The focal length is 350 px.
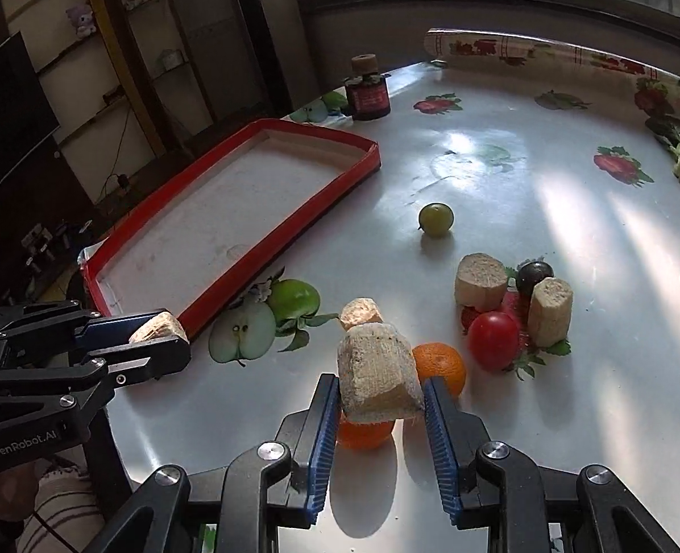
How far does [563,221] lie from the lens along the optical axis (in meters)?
0.25

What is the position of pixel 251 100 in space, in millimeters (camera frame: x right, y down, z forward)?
(-590, -1121, 2001)

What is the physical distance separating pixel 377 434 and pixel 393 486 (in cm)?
3.0

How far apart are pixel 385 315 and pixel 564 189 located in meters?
0.21

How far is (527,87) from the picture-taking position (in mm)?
459

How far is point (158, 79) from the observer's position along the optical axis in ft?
5.26

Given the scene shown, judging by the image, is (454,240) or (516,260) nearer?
(516,260)

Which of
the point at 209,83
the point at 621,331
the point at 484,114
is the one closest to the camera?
the point at 621,331

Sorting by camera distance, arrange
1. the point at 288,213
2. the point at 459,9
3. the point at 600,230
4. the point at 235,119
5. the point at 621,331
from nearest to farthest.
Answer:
the point at 621,331, the point at 600,230, the point at 288,213, the point at 459,9, the point at 235,119

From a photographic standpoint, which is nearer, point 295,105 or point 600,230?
point 600,230

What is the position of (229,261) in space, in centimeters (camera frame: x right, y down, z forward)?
(-10.0, -1.4, 30.6)

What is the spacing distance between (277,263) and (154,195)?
21.0cm

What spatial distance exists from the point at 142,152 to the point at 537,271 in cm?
227.6

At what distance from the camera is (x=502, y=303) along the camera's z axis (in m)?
0.21

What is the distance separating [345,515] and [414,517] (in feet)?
0.12

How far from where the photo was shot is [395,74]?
21.49 inches

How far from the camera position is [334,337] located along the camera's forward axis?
230 millimetres

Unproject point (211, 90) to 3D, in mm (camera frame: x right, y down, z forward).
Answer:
(-804, -1127, 1814)

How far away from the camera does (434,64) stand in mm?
579

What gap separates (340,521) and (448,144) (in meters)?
0.37

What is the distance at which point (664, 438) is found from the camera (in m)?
0.12

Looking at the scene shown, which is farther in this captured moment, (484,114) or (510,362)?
(484,114)

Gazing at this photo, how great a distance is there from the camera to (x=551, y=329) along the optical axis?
0.17 metres
